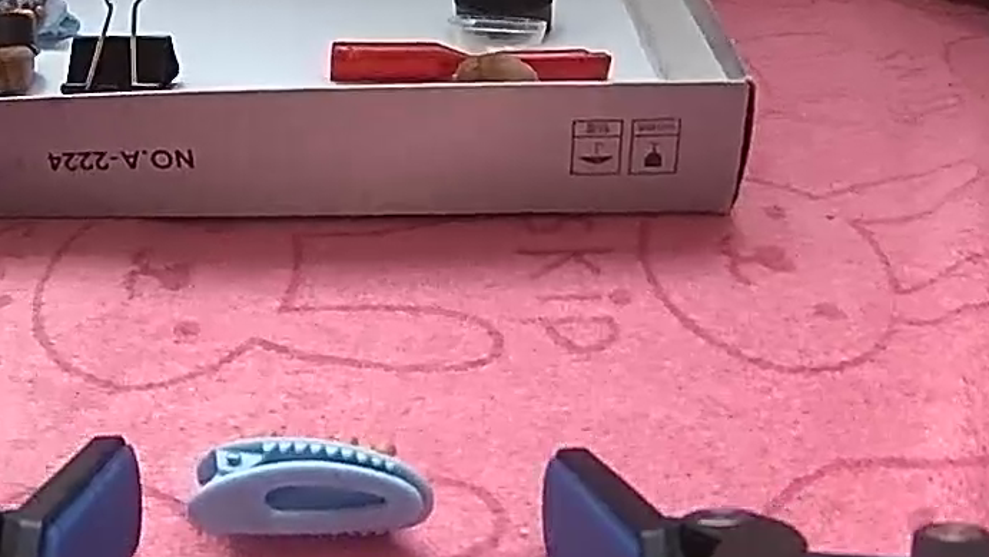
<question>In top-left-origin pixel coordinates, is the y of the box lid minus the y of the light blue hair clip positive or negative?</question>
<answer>negative</answer>
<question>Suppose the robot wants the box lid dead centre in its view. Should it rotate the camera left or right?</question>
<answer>left</answer>
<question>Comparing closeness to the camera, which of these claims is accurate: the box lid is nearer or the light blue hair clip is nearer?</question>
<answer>the light blue hair clip is nearer</answer>
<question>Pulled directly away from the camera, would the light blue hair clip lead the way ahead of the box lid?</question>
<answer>no</answer>
